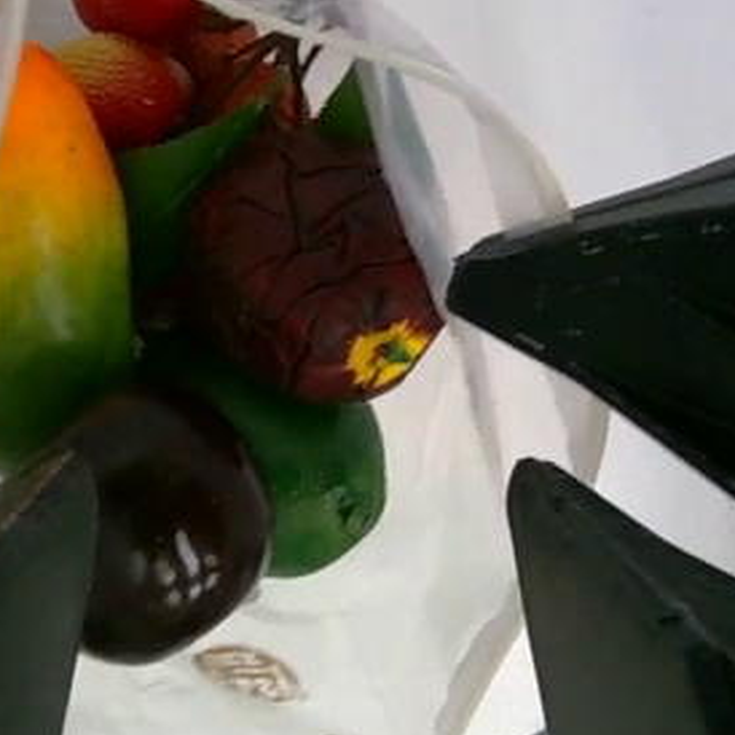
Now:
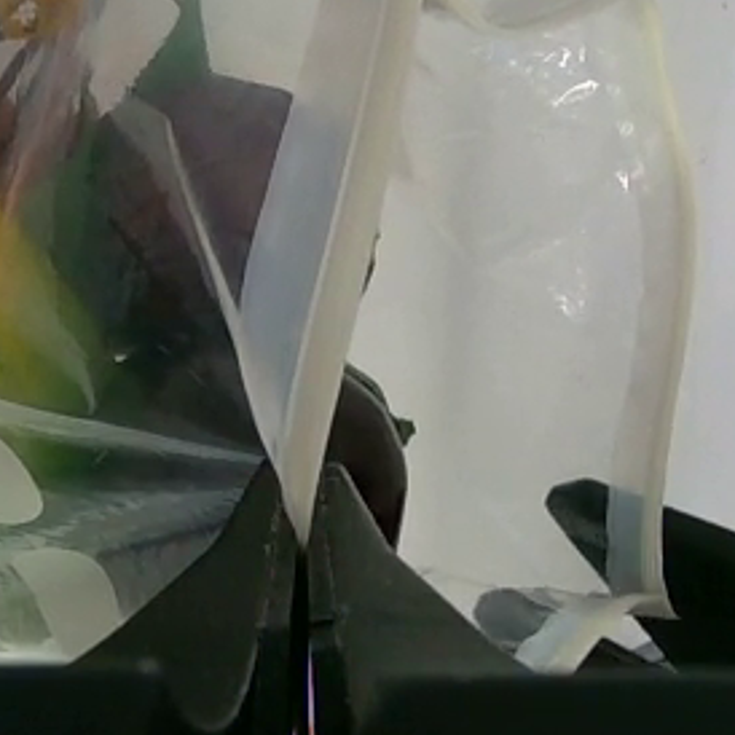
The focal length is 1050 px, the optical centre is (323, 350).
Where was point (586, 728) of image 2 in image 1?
on the gripper
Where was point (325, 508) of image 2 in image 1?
on the gripper
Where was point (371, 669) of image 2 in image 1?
on the gripper
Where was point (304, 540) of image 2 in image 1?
on the gripper
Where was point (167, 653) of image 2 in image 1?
on the gripper
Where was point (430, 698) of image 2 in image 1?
on the gripper
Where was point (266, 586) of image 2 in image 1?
on the gripper
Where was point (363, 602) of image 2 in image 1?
on the gripper
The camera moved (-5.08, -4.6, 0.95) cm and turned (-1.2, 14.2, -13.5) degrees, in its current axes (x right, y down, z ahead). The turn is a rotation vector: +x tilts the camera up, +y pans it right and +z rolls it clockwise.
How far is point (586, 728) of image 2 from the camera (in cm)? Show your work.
Match in image 1: it moves with the camera, so can't triangulate
Depth by eye ≈ 3.3 cm
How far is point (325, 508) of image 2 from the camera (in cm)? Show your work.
Match in image 1: it moves with the camera, so can't triangulate
Depth by eye ≈ 12.2 cm
